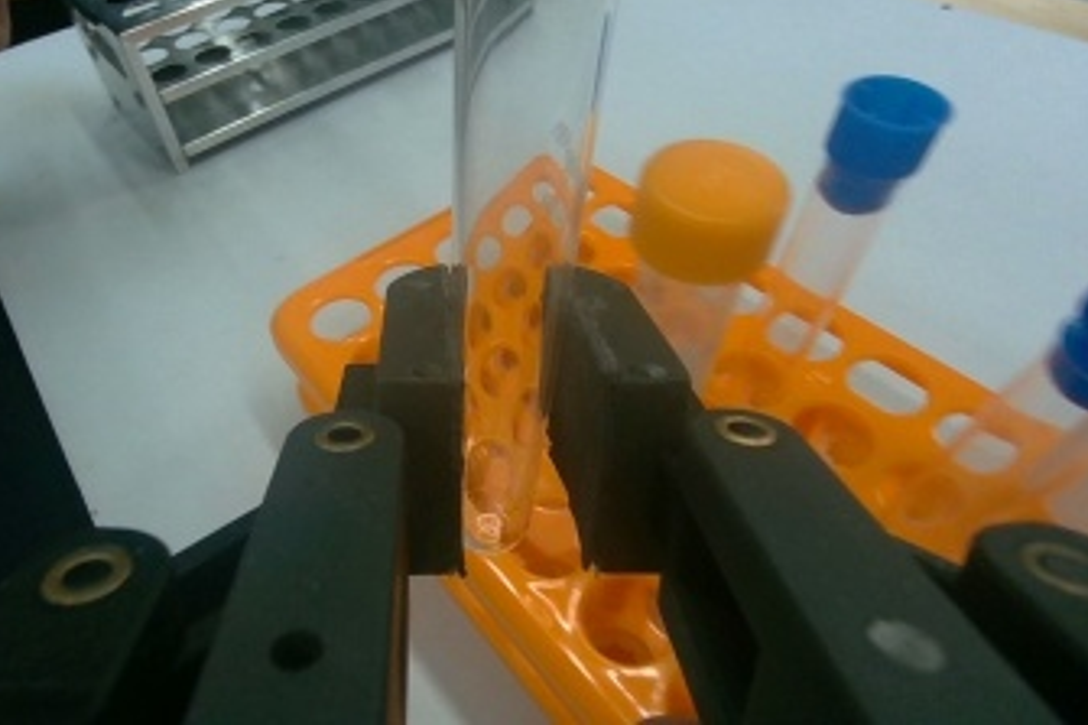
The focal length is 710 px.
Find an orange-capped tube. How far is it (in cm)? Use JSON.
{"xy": [712, 206], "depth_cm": 9.5}
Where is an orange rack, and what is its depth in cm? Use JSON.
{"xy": [569, 619], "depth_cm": 13.9}
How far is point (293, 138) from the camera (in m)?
0.37
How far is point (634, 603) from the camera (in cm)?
14.4
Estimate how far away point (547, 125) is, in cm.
7.0
